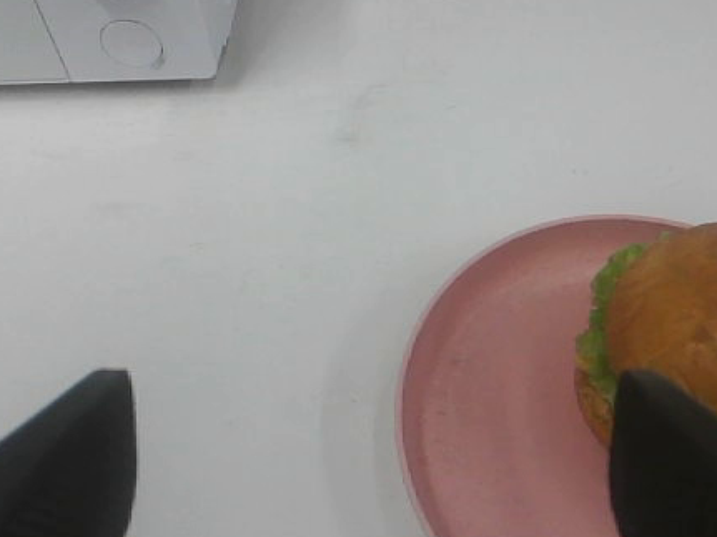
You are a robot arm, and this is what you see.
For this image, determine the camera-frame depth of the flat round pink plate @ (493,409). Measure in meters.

0.39 m

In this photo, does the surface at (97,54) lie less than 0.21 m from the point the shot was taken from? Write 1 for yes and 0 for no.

0

